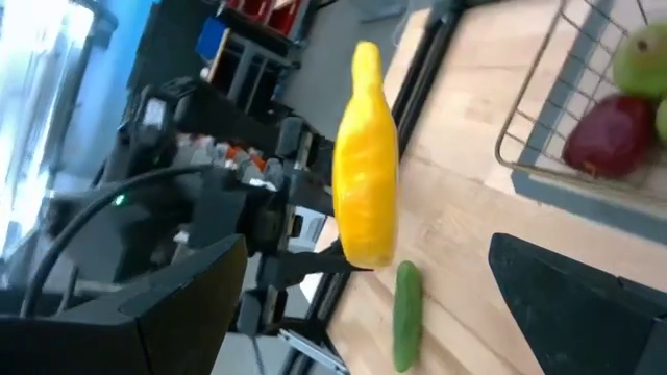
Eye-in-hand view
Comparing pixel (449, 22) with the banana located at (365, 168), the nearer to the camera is the banana located at (365, 168).
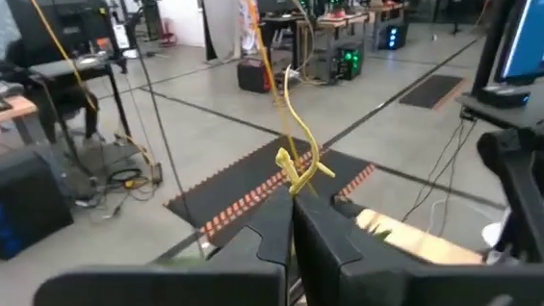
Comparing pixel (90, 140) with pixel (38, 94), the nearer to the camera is pixel (38, 94).
